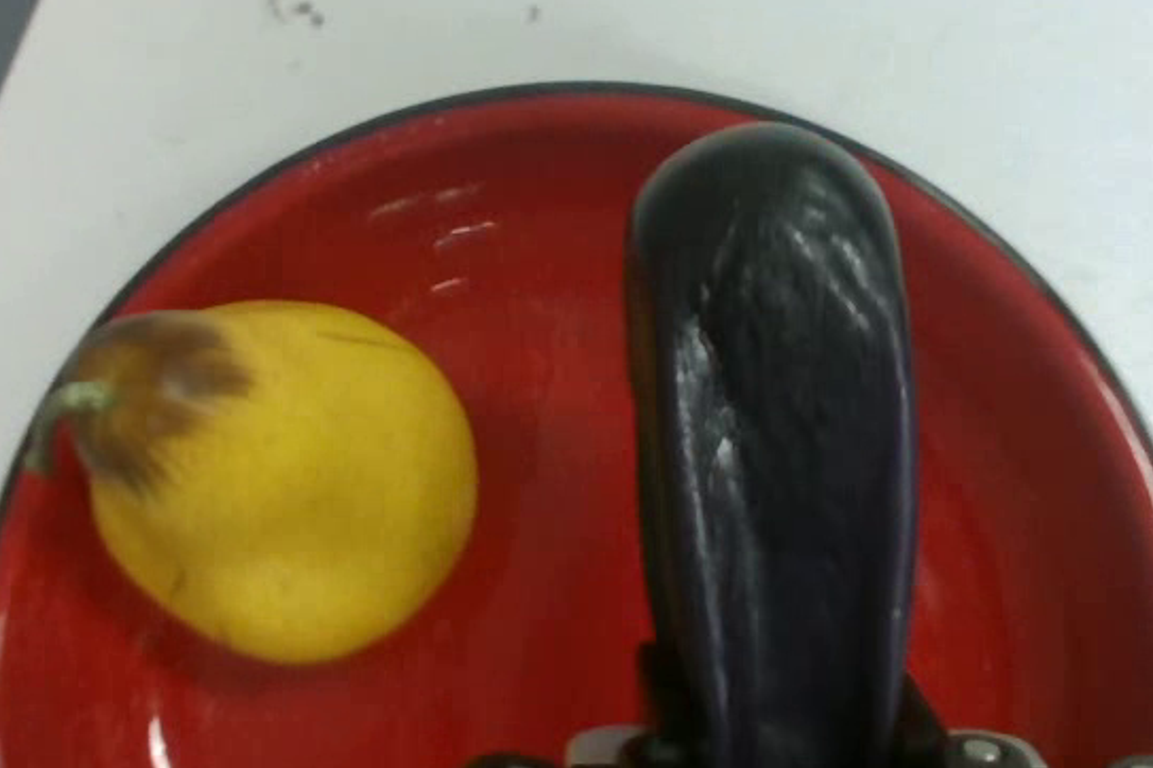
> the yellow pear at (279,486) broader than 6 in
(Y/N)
N.
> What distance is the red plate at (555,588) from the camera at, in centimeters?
Roughly 28.8 cm.
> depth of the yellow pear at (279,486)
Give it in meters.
Roughly 0.227 m.
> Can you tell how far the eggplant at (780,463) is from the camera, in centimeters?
Roughly 14.7 cm.
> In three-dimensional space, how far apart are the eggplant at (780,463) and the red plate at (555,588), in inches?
Roughly 5.7 in.
